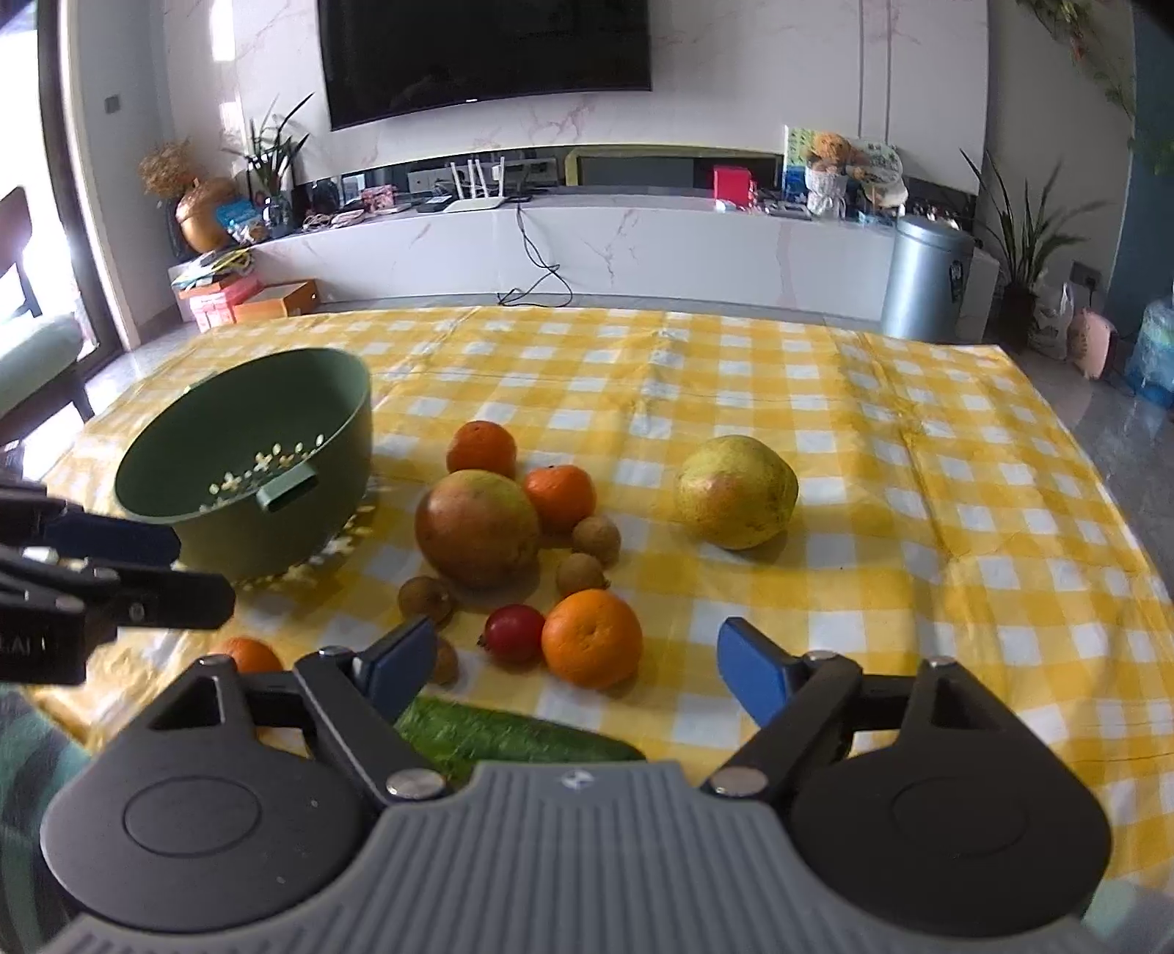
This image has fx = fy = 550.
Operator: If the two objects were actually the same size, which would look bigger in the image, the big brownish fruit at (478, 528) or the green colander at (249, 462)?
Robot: the big brownish fruit
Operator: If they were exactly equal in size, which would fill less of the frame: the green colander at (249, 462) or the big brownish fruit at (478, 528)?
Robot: the green colander
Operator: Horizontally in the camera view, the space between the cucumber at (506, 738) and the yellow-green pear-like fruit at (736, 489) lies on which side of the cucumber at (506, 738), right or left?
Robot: right
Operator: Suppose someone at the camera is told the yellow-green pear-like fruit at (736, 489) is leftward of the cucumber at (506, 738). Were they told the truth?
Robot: no
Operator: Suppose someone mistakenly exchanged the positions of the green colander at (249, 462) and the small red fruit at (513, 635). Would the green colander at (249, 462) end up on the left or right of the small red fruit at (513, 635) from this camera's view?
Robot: right
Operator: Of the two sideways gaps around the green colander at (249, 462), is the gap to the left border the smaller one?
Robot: yes
